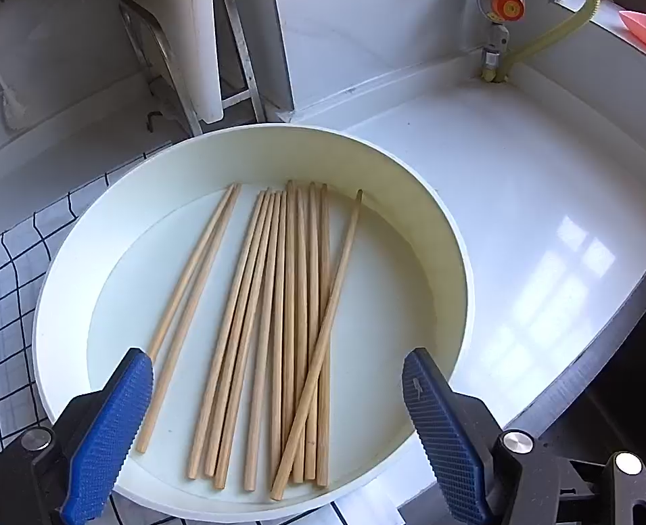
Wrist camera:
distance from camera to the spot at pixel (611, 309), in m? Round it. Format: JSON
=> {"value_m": 0.30}
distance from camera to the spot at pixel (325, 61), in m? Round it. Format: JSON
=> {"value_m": 0.38}
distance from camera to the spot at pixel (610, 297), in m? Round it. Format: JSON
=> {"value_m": 0.31}
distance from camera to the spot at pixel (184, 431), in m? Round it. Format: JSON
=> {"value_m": 0.25}
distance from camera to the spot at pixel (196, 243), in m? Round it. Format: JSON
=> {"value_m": 0.33}
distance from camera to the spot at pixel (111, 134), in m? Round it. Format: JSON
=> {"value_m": 0.49}
